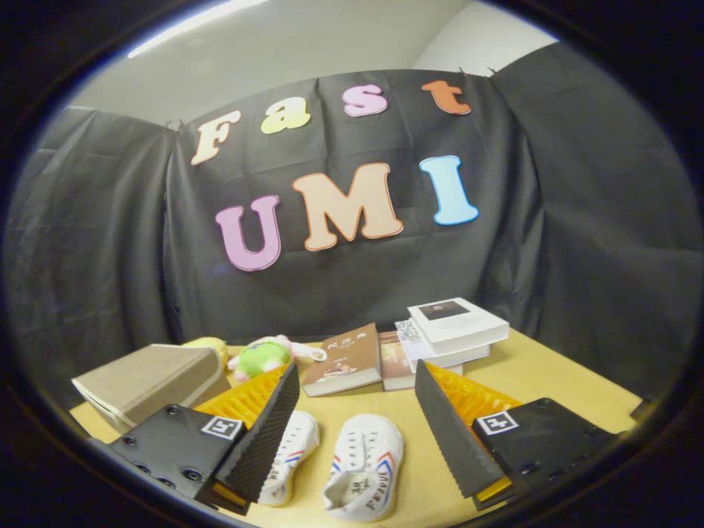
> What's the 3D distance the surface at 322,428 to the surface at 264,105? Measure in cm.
155.0 centimetres
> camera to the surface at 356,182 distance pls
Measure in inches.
36.1 inches
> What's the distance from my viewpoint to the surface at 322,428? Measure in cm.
32.1 centimetres
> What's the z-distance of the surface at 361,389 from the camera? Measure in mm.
448 millimetres
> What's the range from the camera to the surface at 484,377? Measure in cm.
39.5 centimetres
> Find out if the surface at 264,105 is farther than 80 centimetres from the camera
Yes
